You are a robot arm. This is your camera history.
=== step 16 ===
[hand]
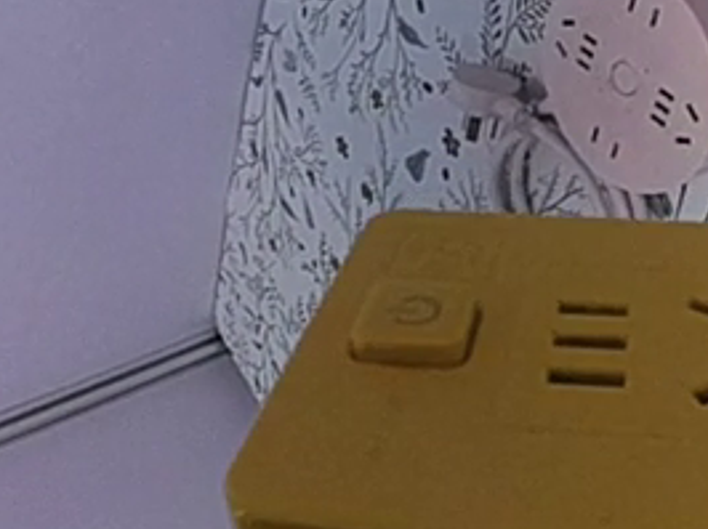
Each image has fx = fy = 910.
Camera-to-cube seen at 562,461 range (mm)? 78 mm
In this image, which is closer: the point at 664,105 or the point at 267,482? the point at 267,482
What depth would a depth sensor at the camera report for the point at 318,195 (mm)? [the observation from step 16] 726 mm
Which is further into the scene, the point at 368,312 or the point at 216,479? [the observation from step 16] the point at 216,479
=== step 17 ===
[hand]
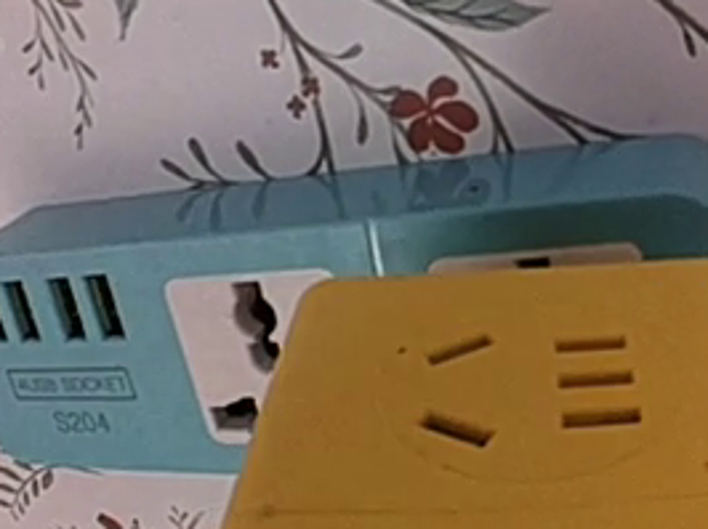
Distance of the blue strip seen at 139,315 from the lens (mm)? 167 mm
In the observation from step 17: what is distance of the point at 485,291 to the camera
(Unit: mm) 107 mm
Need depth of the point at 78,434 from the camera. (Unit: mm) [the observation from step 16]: 1066 mm
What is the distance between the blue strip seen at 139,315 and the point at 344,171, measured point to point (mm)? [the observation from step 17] 48 mm
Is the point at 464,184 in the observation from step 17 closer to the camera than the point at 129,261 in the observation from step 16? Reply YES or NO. YES
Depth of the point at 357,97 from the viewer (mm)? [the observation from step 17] 168 mm
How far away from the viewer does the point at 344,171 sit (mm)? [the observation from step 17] 175 mm
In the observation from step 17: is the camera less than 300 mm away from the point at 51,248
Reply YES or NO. YES
